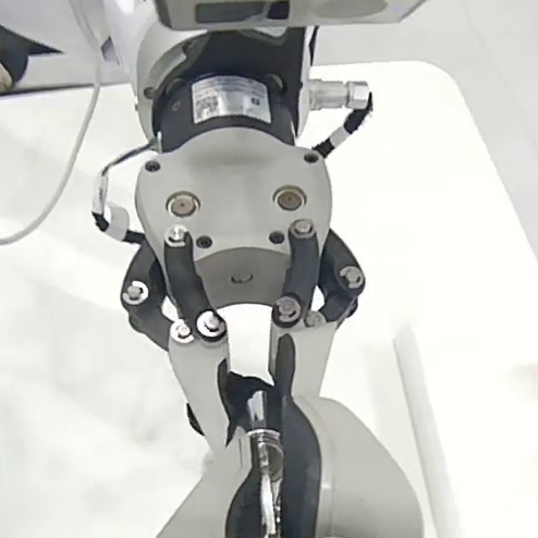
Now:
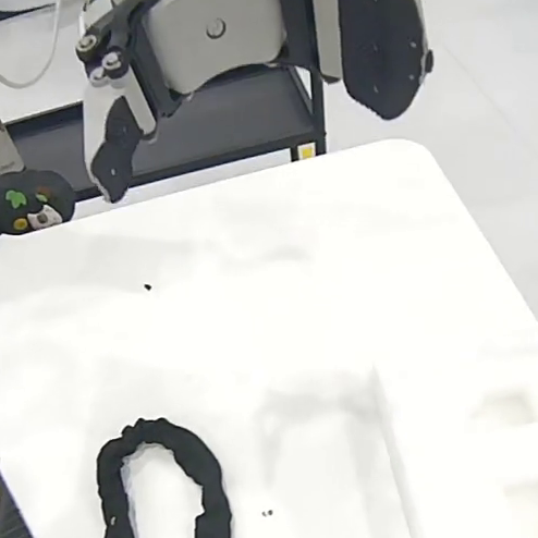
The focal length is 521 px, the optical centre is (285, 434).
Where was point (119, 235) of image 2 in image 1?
[110, 122]
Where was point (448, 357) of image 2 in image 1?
[479, 323]
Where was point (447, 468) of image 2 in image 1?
[472, 436]
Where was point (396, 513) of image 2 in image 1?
[417, 473]
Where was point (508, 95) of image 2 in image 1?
[489, 17]
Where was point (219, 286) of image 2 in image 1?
hidden
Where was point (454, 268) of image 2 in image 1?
[479, 224]
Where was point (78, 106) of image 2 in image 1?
out of view
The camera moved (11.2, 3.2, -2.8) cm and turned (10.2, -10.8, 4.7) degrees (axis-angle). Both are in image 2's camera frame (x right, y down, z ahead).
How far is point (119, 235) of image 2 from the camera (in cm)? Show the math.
Same point in image 1: (110, 122)
Lens distortion: too large to triangulate
Estimated depth ≈ 65.9 cm
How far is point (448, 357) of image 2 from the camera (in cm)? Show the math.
Same point in image 1: (479, 323)
Lens distortion: small
Without the rotation = (479, 323) rotated by (-10.2, 10.8, -4.7) degrees = (587, 391)
Shift in x = 587 − 448 = 139 px
Pixels from centre = 587 − 285 = 302 px
Depth = (focal length × move right − pixels from centre × move ahead) / shift = (521 × 11.2 − 302 × (-2.8)) / 139 = (5835.2 − (-845.6)) / 139 = 6680.8 / 139 = 48.1 cm
